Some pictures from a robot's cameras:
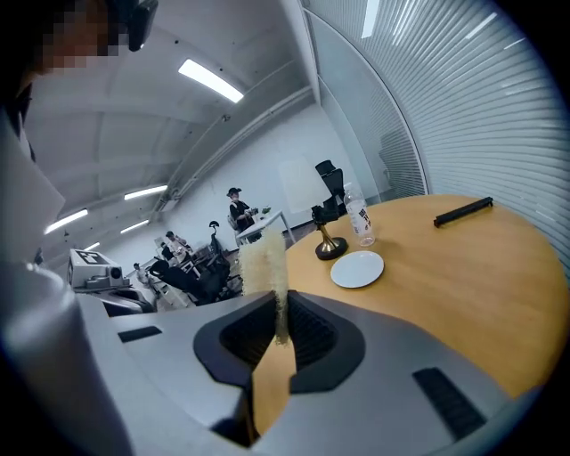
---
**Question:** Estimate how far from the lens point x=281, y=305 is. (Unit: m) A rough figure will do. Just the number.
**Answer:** 0.10

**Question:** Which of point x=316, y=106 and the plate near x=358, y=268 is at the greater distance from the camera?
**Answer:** point x=316, y=106

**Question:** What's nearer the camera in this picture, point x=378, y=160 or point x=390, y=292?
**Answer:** point x=390, y=292

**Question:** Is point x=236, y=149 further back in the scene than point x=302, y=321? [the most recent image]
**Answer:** Yes

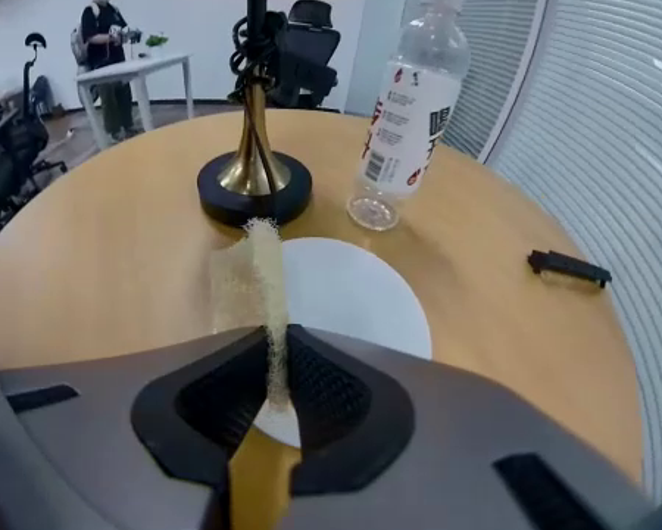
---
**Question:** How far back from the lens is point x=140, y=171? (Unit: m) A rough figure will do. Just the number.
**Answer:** 0.21

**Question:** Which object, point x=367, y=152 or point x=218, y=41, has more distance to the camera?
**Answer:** point x=218, y=41

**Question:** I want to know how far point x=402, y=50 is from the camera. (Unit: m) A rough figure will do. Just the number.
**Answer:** 0.12

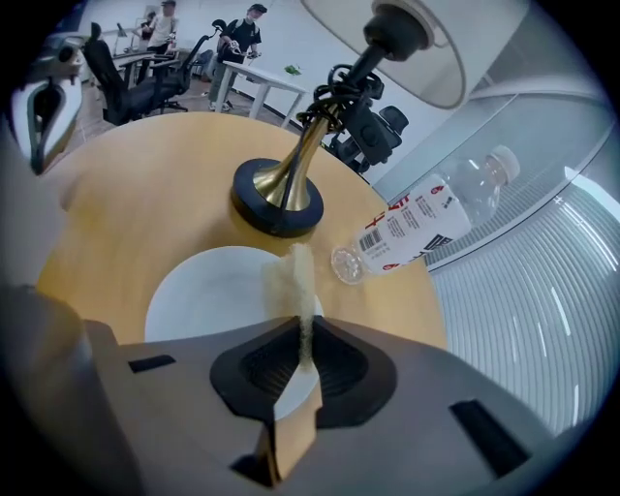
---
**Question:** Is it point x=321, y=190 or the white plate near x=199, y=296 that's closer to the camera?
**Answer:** white plate near x=199, y=296

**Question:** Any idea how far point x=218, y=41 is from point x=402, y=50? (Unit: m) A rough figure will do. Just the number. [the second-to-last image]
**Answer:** 2.96

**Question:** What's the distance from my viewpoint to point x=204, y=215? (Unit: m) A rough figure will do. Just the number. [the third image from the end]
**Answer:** 4.31

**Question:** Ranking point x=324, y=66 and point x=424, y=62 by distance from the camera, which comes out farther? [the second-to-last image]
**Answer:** point x=324, y=66

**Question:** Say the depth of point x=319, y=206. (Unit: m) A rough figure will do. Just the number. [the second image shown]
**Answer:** 0.25

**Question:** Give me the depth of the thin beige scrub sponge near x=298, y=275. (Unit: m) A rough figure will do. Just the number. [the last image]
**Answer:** 0.12

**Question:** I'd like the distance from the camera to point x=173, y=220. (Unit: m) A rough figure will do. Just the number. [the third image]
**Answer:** 0.12

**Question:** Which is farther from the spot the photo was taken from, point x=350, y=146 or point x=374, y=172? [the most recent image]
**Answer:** point x=374, y=172

